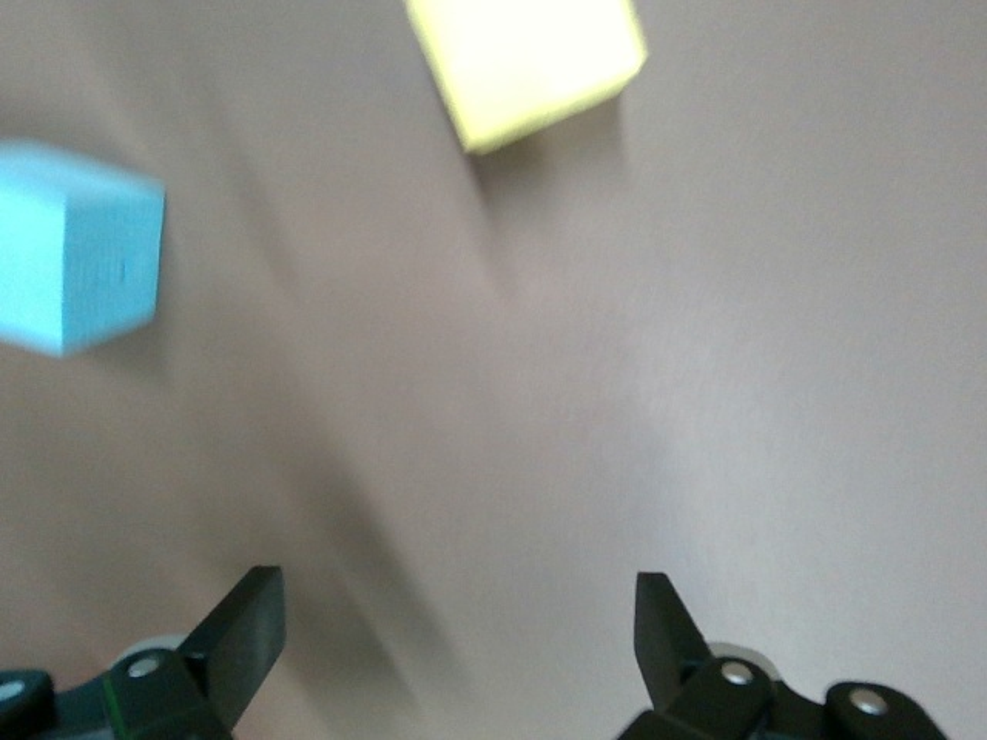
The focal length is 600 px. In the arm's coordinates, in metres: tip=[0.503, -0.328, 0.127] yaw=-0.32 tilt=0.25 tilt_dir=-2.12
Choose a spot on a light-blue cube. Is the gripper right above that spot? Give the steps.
Light-blue cube: pixel (76, 244)
Where the gripper would land: (492, 414)
Error right in the picture ~ -0.149 m
Error up in the picture ~ 0.090 m
Picture right, in the arm's axes = (cos(yaw), sin(yaw)) = (cos(-0.32), sin(-0.32)) = (0.949, -0.315)
Picture up, in the arm's axes = (-sin(yaw), cos(yaw)) = (0.315, 0.949)
Move = error right * picture right + error up * picture up = -0.149 * (0.949, -0.315) + 0.090 * (0.315, 0.949) = (-0.113, 0.132) m
Target = tip + move = (0.503, -0.328) + (-0.113, 0.132) = (0.390, -0.196) m
Distance to move = sqrt((-0.113)**2 + 0.132**2) = 0.174 m
Lined up (within 0.02 m)? 0.174 >= 0.02, so no
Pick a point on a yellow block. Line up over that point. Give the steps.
Yellow block: pixel (525, 63)
Where the gripper would land: (492, 414)
Error right in the picture ~ 0.018 m
Error up in the picture ~ 0.143 m
Picture right, in the arm's axes = (cos(yaw), sin(yaw)) = (cos(-0.32), sin(-0.32)) = (0.949, -0.315)
Picture up, in the arm's axes = (-sin(yaw), cos(yaw)) = (0.315, 0.949)
Move = error right * picture right + error up * picture up = 0.018 * (0.949, -0.315) + 0.143 * (0.315, 0.949) = (0.062, 0.130) m
Target = tip + move = (0.503, -0.328) + (0.062, 0.130) = (0.565, -0.198) m
Distance to move = sqrt(0.062**2 + 0.130**2) = 0.144 m
Lined up before the move (within 0.02 m)? 0.144 >= 0.02, so no
